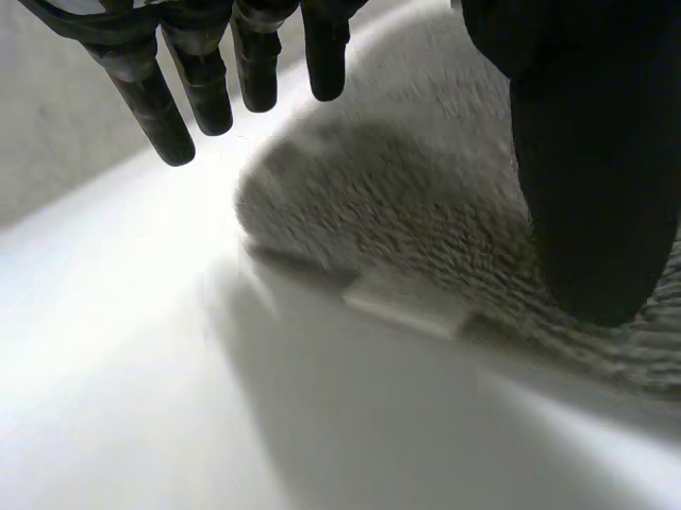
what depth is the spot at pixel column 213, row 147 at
~46.1 centimeters.
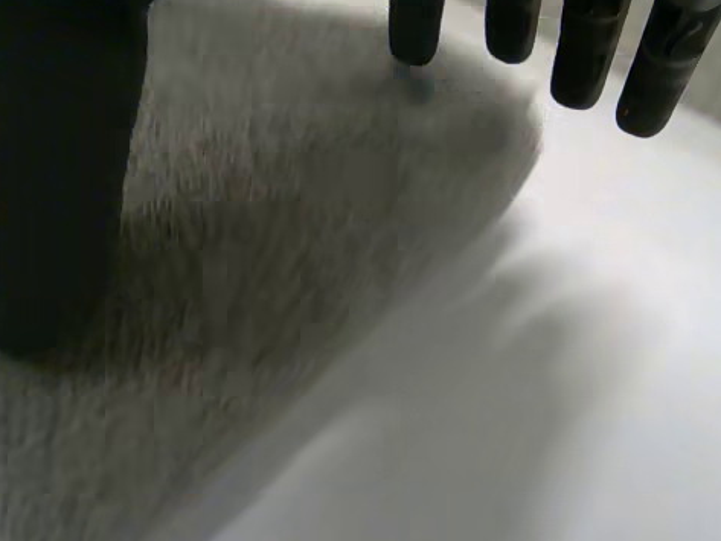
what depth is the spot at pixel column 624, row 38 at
~60.4 centimeters.
